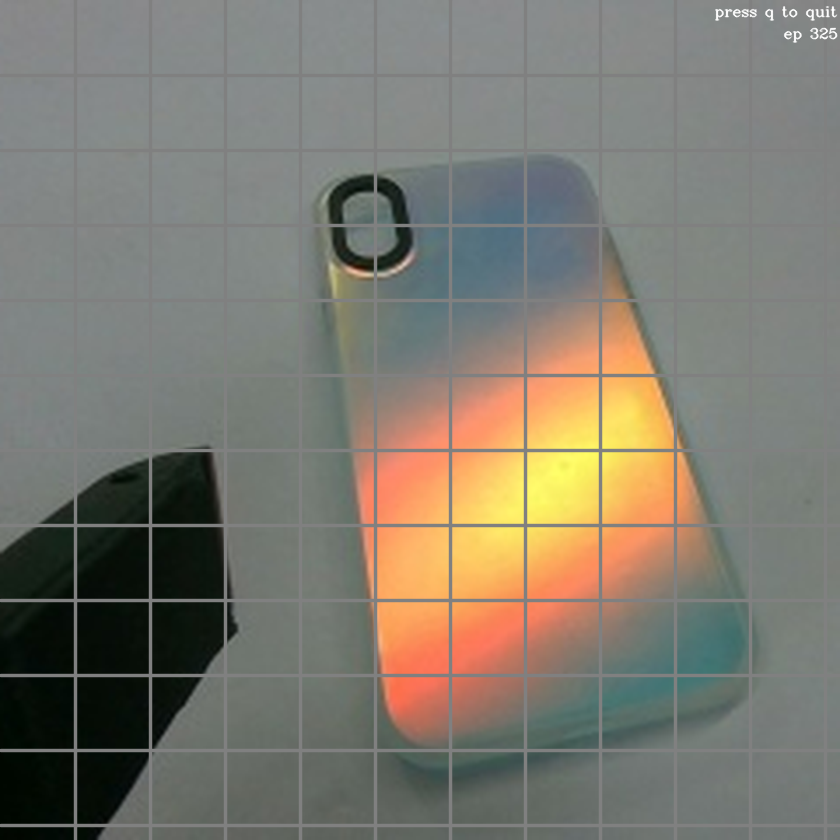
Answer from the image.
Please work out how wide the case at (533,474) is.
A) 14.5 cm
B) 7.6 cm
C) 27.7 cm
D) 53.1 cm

B)

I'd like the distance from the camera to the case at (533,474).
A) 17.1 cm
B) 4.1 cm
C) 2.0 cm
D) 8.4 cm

A)

